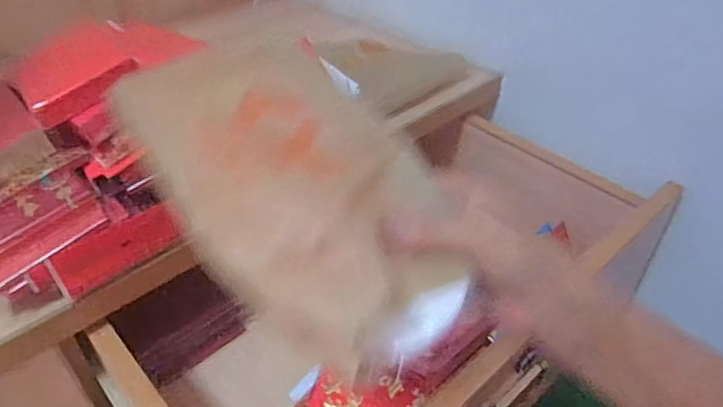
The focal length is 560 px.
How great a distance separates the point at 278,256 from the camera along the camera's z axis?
0.270 metres

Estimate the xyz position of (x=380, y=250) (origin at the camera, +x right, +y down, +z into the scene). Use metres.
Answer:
(0.010, 0.025, 0.291)

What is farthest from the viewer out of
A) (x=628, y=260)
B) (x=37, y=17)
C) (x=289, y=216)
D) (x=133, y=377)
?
(x=37, y=17)

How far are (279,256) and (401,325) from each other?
0.073 metres

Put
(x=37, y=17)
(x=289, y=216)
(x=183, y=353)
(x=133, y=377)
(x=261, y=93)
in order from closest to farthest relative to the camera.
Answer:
(x=289, y=216), (x=261, y=93), (x=133, y=377), (x=183, y=353), (x=37, y=17)

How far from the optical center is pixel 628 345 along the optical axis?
29.3 cm

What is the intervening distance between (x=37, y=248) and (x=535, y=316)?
327mm

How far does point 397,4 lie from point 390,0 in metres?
0.013

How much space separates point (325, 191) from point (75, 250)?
0.208 meters

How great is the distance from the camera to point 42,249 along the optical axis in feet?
1.251

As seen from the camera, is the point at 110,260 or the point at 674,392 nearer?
the point at 674,392

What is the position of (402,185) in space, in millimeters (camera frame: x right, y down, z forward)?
(24, -10, 323)

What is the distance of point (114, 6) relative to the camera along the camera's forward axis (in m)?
0.772

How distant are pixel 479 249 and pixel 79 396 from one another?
0.350 metres

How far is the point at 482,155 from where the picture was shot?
2.144 feet

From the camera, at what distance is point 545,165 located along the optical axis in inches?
23.45

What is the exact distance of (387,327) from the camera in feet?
0.927

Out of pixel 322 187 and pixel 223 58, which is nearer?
pixel 322 187

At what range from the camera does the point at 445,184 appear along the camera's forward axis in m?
0.699

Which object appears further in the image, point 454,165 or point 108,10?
point 108,10

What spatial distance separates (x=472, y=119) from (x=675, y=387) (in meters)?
0.403

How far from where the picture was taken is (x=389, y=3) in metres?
0.758

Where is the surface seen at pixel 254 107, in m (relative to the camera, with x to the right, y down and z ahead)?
(-0.062, -0.056, 0.323)
